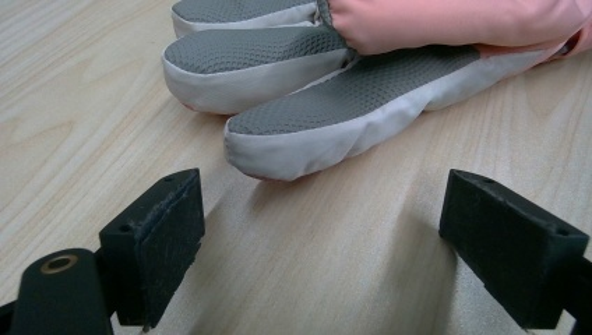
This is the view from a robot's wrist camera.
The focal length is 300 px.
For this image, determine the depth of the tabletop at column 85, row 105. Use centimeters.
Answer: 12.8 cm
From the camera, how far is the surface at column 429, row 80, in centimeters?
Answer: 10.2 cm
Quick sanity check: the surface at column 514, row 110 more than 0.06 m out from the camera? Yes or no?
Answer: Yes
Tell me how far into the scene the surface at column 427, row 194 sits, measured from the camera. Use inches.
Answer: 4.3 in
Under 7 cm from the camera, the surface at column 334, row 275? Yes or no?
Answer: No
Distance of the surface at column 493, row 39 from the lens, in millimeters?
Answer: 97 mm
